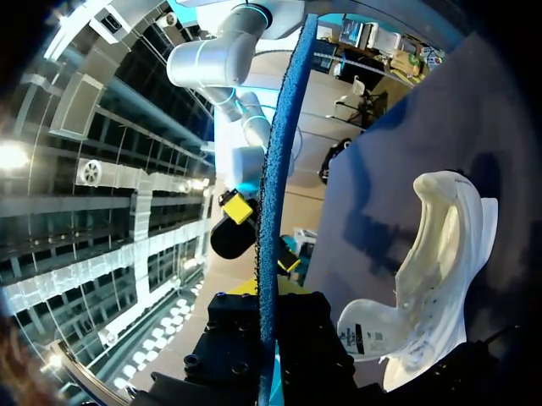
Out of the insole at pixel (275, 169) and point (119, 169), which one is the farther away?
point (119, 169)

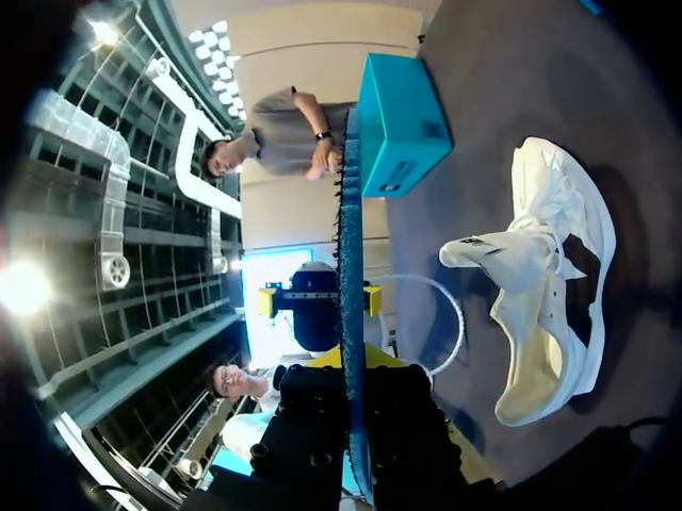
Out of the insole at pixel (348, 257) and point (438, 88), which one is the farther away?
point (438, 88)

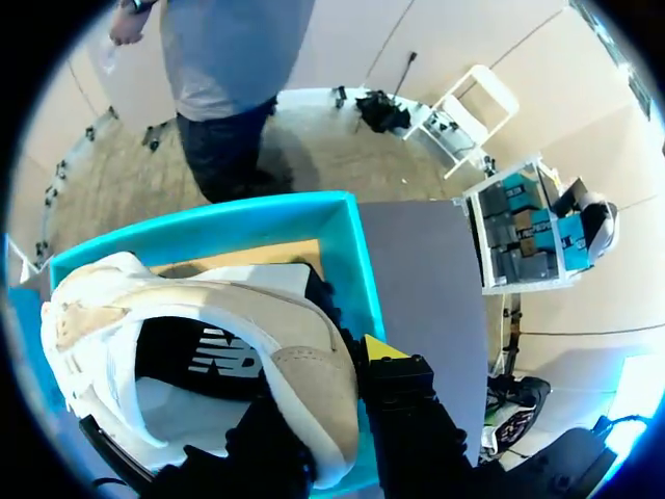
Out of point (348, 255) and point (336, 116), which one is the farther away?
point (336, 116)

